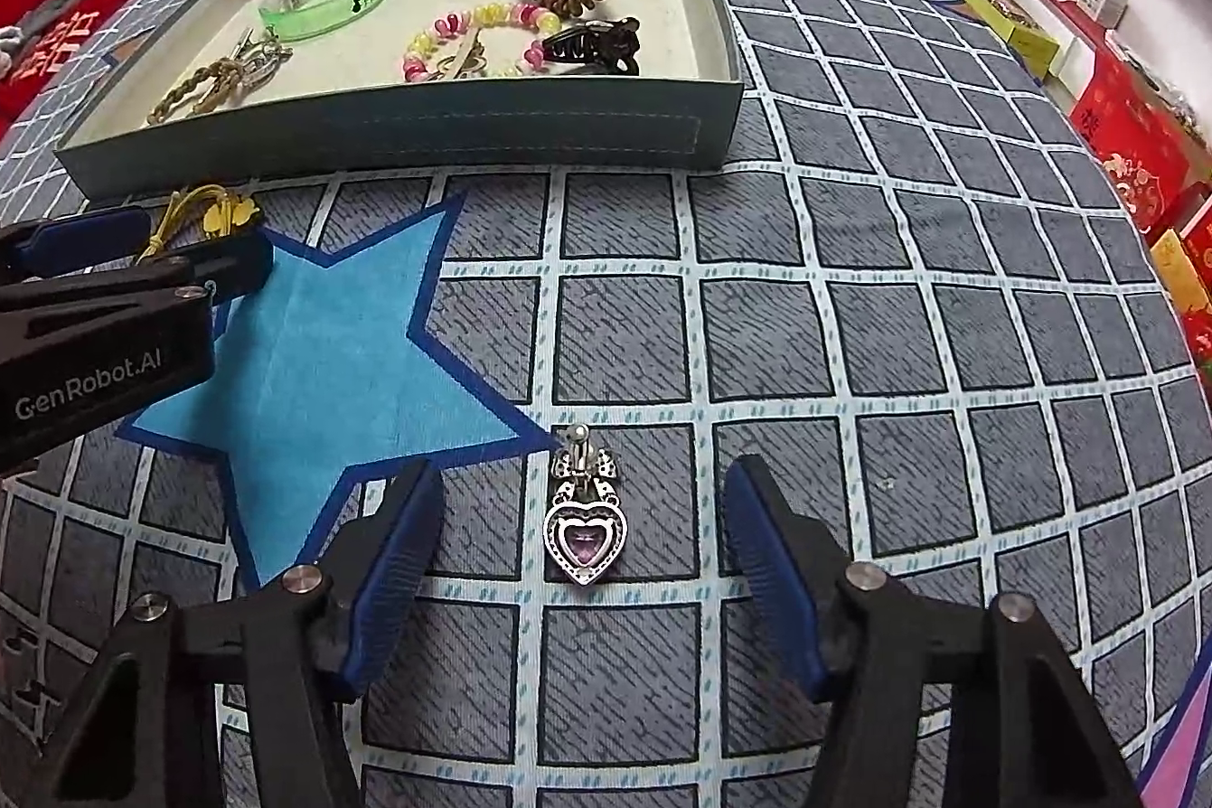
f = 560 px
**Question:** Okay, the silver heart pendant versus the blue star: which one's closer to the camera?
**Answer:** When the silver heart pendant and the blue star are compared by distance to the camera, the closer is the silver heart pendant.

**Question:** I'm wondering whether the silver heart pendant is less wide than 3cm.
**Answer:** yes

